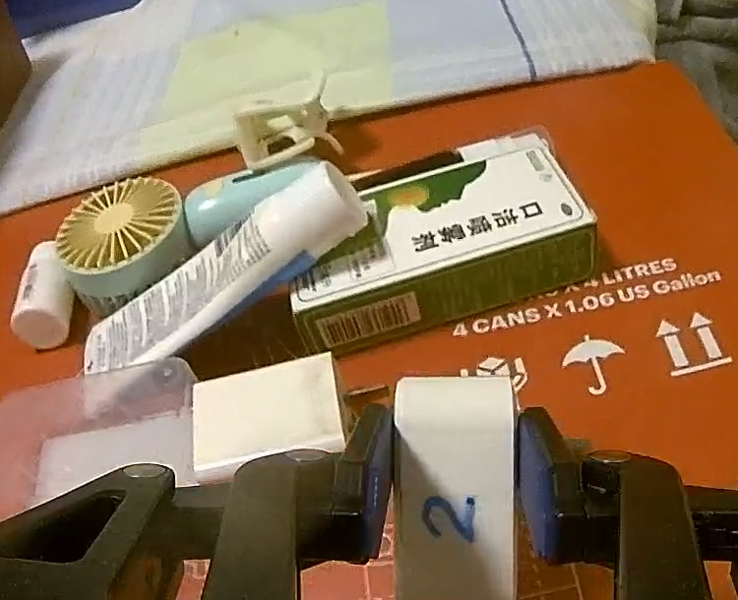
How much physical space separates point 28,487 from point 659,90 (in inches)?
14.09

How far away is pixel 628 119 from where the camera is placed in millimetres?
344

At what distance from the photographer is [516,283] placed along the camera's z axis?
27.3 centimetres

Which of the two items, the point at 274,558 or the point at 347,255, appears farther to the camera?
the point at 347,255

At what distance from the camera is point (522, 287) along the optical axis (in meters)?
0.276

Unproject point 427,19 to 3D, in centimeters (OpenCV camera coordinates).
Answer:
(3.5, -17.8, 44.1)

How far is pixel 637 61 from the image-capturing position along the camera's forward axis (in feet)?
1.228

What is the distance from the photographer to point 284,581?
0.228 ft

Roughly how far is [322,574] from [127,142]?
11.27 inches

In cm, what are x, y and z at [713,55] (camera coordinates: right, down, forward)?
(38.0, -27.0, 71.6)

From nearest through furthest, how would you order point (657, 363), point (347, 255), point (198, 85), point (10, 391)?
point (657, 363), point (347, 255), point (10, 391), point (198, 85)

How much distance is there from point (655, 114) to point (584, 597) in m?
0.246

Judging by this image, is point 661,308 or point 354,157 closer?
point 661,308

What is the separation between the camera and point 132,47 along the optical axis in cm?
50.2

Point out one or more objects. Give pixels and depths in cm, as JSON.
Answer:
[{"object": "white plug adapter", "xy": [454, 501], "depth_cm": 12.0}, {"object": "green carton", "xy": [446, 256], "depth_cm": 26.2}]

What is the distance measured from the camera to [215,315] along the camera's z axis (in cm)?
26.2

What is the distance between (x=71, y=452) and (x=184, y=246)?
0.337 ft

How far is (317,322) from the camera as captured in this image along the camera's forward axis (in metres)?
0.266
